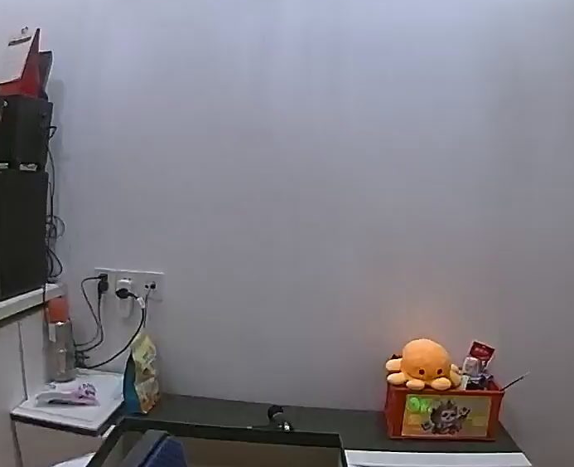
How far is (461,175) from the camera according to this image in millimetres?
1498

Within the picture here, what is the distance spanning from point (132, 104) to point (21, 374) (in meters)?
0.883

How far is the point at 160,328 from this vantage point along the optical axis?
5.234 ft

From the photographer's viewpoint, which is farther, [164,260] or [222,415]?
[164,260]

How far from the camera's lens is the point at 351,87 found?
59.64 inches

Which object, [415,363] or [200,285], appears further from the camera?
[200,285]

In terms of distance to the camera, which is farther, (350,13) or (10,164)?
(350,13)

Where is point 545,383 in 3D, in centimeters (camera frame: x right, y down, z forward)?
(85.6, 49.8, 150.0)

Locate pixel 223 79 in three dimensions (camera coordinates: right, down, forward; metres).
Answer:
(-0.212, -0.479, 1.546)

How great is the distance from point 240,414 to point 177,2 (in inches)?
51.91

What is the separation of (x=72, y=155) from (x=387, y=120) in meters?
1.026

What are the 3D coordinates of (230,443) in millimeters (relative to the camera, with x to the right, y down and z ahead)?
(-76, 251, 587)

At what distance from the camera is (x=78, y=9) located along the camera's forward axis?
1.581m

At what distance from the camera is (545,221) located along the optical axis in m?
1.481

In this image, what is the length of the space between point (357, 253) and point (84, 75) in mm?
1093

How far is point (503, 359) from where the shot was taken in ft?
4.955

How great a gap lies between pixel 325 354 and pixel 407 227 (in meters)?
0.468

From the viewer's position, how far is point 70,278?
5.305 ft

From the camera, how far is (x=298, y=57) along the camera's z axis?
1.525 metres

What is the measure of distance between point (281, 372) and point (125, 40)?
1201 millimetres

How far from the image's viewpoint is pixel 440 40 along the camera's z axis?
148.6 centimetres
